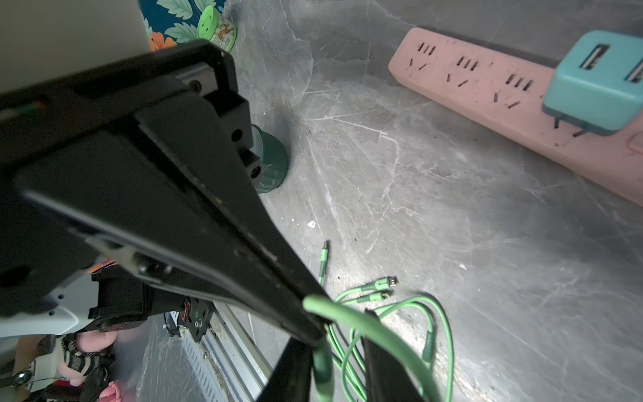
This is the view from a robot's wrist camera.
Would cropping away the left half of the photo leave the teal charger block at [594, 91] in it?
Answer:
yes
Should the camera swing right or left to carry the pink power strip away from the centre of the view?
Answer:
left
A rope from the camera is just long enough to reach the pink power strip. Would it reach the teal charger block at [594, 91] too?
Answer:
yes
Pulled directly away from the camera, would the pink power strip lead the way ahead of the teal charger block at [594, 91]?
Answer:
yes
Suppose two grippers wait at opposite side edges of the image. Which one, left or right, has the longer reach to the teal charger block at [594, 91]?
Answer:
left
